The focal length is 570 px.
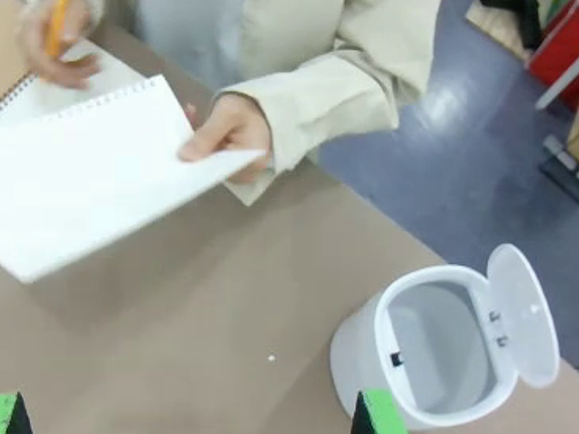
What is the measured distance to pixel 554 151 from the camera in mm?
1928

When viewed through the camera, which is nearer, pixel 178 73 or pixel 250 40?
pixel 250 40

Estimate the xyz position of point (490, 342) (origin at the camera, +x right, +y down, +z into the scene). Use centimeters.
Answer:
(18.0, 10.8, 48.0)

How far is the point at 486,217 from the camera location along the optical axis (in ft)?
5.786

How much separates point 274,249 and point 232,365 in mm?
131

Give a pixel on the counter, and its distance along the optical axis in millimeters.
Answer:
(210, 286), 569 millimeters

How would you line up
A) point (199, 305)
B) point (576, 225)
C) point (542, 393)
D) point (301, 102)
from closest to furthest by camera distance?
1. point (301, 102)
2. point (199, 305)
3. point (542, 393)
4. point (576, 225)

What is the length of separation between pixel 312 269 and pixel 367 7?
0.930 feet

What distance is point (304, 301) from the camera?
585mm

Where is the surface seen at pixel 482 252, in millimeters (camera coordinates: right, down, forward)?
(600, 101, 1708)

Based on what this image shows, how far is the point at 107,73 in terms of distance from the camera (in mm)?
642

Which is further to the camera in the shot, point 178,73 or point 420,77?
point 178,73

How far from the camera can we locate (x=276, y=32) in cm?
59.6

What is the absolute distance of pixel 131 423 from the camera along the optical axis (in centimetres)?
49.9

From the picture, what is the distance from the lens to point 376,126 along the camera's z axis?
0.621 meters

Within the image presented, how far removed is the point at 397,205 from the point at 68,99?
1236 mm

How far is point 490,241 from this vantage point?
1730 mm

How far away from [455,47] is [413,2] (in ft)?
5.309
